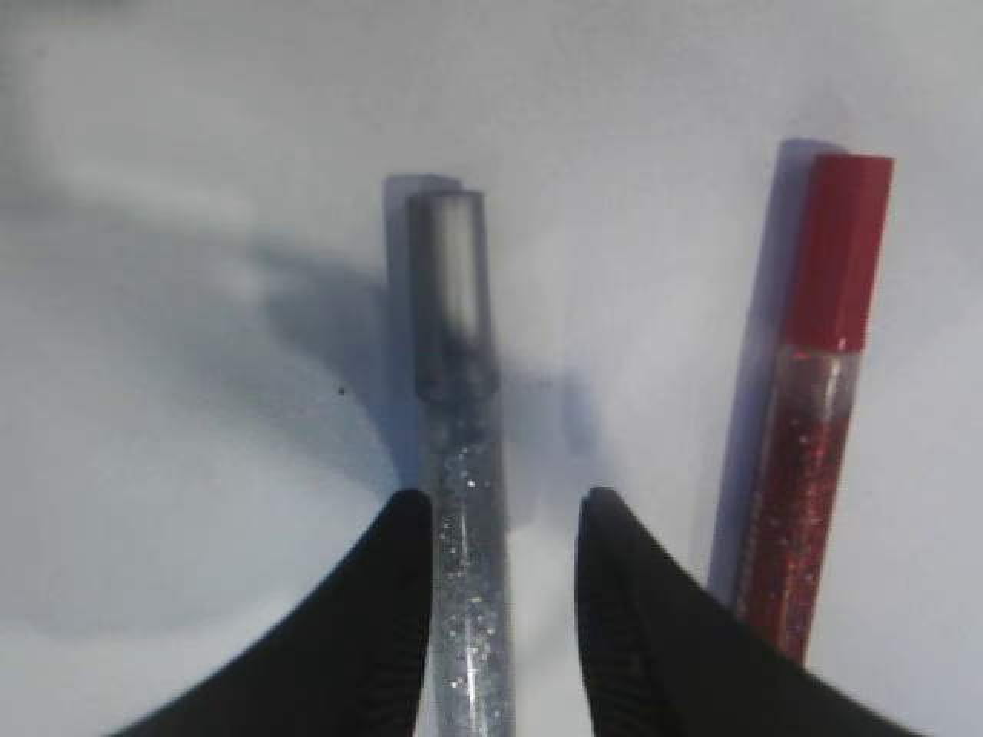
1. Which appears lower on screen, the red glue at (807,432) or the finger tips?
The finger tips are lower in the picture.
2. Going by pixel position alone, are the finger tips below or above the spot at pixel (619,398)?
The finger tips appear below the spot at pixel (619,398) in the picture.
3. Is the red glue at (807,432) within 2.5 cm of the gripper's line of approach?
no
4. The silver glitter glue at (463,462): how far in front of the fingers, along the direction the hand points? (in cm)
0.9 cm or so.
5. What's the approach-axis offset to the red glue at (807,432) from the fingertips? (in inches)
Still 0.7 in.
